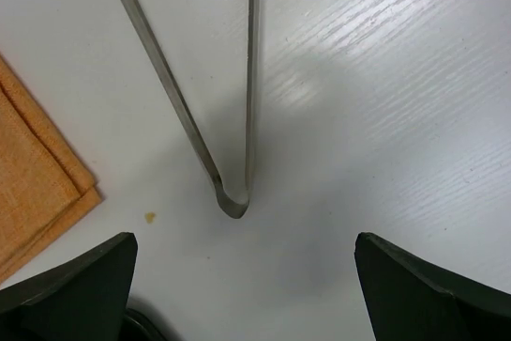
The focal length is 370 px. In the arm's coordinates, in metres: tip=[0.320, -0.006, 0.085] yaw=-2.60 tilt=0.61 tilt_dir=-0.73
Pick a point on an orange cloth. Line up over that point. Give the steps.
Orange cloth: pixel (18, 188)
Spot straight below the gripper: (277, 177)
Error right in the image ≈ -0.188 m
Error up in the image ≈ -0.013 m
Image right, in the arm's axes = (cos(yaw), sin(yaw)) = (cos(-2.60), sin(-2.60)) = (-0.857, -0.516)
Image up, in the arm's axes = (-sin(yaw), cos(yaw)) = (0.516, -0.857)
Move = error right × image right + error up × image up = -0.188 × (-0.857, -0.516) + (-0.013) × (0.516, -0.857) = (0.154, 0.108) m
Target = tip + move = (0.320, -0.006) + (0.154, 0.108) = (0.474, 0.102) m
Distance to move = √(0.154² + 0.108²) = 0.188 m
Lined up to begin with (within 0.02 m)? 0.188 ≥ 0.02, so no
